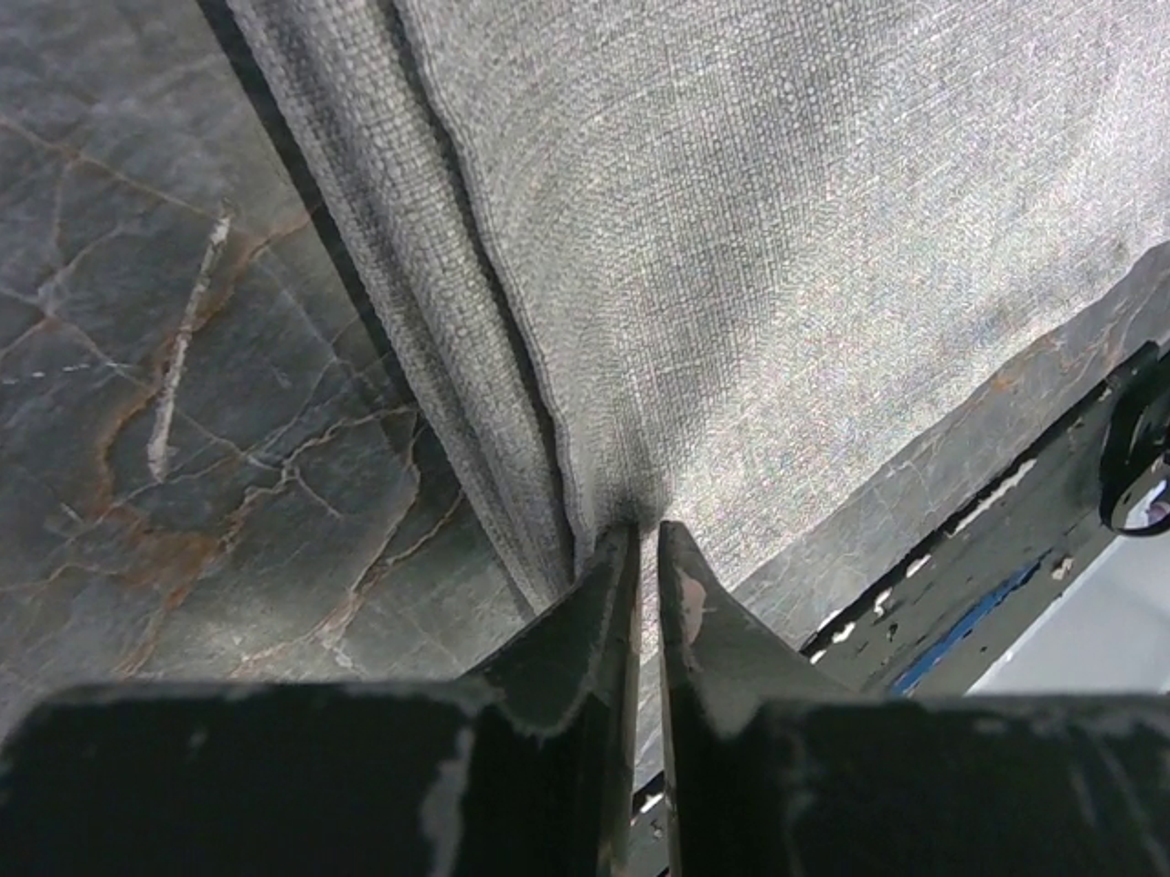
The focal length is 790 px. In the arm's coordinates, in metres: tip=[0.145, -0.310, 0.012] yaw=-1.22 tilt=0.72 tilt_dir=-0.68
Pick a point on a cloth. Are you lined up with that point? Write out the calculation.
Cloth: pixel (721, 220)
Going straight down, the gripper lands at: (627, 524)
Error right in the image ≈ 0.018 m
Error up in the image ≈ 0.057 m
Image right, in the arm's axes = (cos(yaw), sin(yaw)) = (cos(-1.22), sin(-1.22)) = (0.344, -0.939)
Image up, in the arm's axes = (-sin(yaw), cos(yaw)) = (0.939, 0.344)
Move = error right · image right + error up · image up = 0.018 · (0.344, -0.939) + 0.057 · (0.939, 0.344) = (0.060, 0.003) m
Goal = tip + move = (0.145, -0.310) + (0.060, 0.003) = (0.205, -0.307) m
Distance to move = √(0.060² + 0.003²) = 0.060 m
Lined up (within 0.02 m)? 0.060 ≥ 0.02, so no
